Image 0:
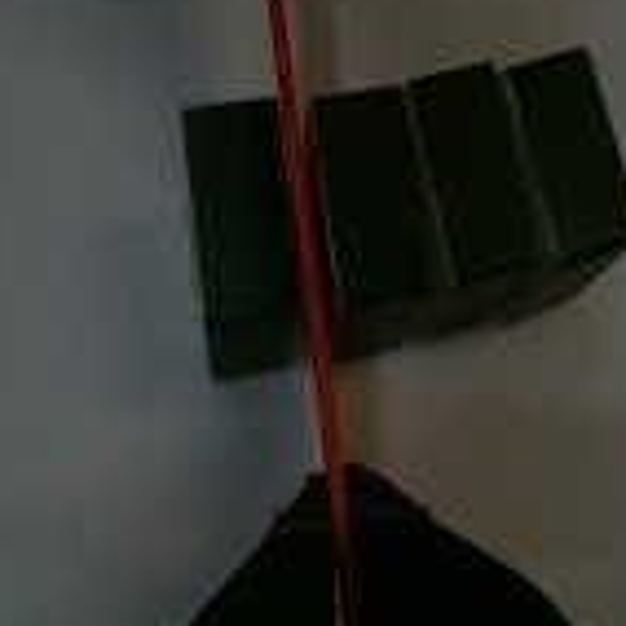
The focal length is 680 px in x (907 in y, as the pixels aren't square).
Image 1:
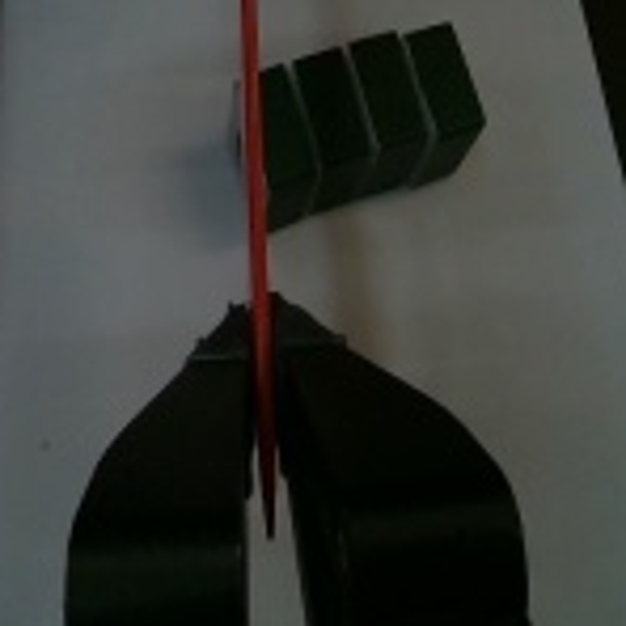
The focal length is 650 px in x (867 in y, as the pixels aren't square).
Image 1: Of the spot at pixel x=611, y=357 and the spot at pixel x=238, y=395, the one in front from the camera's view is the spot at pixel x=238, y=395.
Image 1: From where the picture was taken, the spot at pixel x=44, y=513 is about 21.9 centimetres away.
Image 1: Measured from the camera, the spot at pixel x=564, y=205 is 26.6 centimetres away.
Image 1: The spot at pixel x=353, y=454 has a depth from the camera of 8.5 centimetres.
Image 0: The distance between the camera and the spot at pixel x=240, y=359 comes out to 14.1 centimetres.
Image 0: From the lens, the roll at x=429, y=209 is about 13.0 centimetres away.
